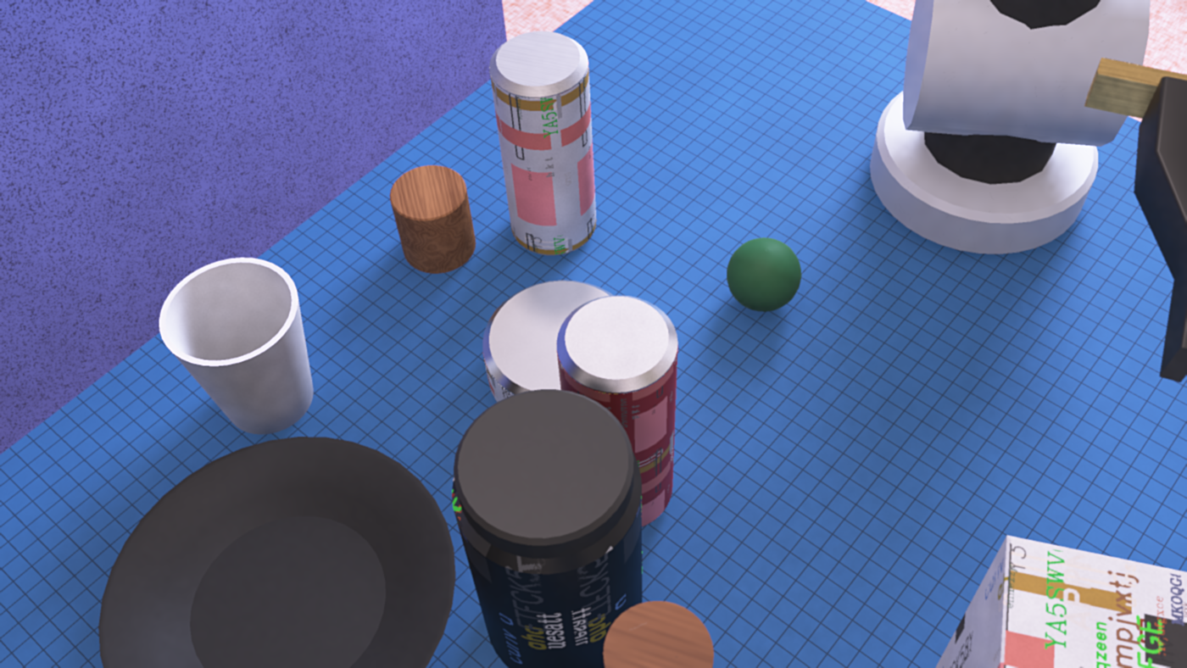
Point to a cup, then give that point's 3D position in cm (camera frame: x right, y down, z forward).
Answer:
[237,326], at (-19.6, -0.4, 63.5)

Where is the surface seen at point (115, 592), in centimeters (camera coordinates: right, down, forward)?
(-23.2, 12.6, 55.8)

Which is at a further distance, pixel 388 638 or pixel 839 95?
pixel 839 95

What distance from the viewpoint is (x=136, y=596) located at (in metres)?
0.56

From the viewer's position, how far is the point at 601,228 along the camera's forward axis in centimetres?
71.8

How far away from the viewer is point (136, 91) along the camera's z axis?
2.887ft

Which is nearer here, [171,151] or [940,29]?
[940,29]

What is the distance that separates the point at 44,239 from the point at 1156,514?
785 mm

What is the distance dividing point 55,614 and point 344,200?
0.30 meters

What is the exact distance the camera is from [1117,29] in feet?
1.95

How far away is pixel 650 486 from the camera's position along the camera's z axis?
558 mm

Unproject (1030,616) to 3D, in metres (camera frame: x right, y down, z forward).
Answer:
(0.125, 0.081, 0.330)

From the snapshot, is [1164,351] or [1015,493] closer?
[1164,351]

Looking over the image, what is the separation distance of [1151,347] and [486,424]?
40.6 centimetres

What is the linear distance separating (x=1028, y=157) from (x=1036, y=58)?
0.08m

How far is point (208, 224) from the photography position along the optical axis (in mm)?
1009

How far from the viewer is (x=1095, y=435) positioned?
615mm

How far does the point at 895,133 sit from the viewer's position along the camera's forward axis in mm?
710
